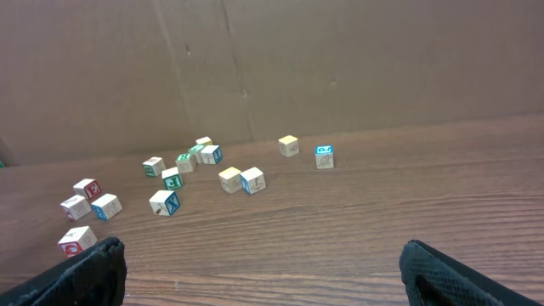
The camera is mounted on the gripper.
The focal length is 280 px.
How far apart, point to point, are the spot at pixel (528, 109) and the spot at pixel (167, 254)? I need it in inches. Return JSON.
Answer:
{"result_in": 27.8}
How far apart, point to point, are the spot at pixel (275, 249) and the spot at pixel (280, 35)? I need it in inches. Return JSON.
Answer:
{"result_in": 16.0}
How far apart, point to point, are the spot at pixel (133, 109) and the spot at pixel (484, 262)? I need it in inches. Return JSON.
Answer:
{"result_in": 28.3}
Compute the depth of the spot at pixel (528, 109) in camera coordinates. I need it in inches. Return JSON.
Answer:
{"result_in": 21.2}
